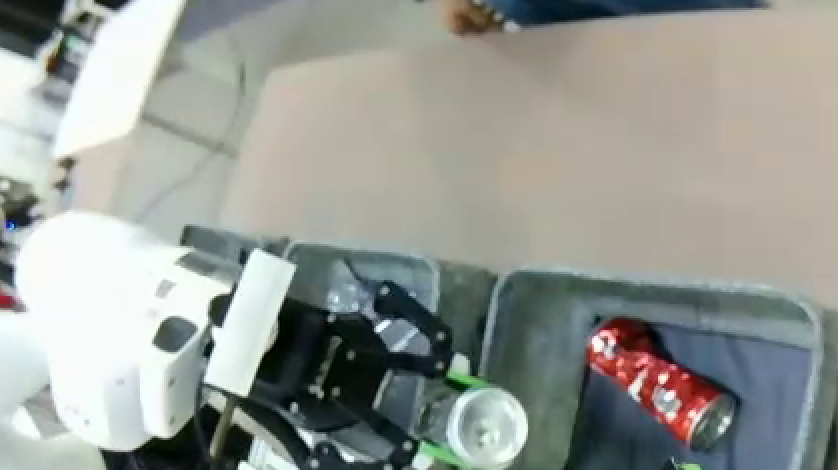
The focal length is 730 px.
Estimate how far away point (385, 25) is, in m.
2.689
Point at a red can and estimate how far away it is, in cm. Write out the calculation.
Location: (661, 387)
Edges: (640, 406), (675, 362)
Span in the image = sqrt((675 - 640)**2 + (406 - 362)**2) = 56 px
Real span ~ 4.4 cm
Depth = focal length * real span / span in the image = 730 * 4.4 / 56 = 57.4 cm
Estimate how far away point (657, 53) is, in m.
0.663
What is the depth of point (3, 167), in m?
5.118
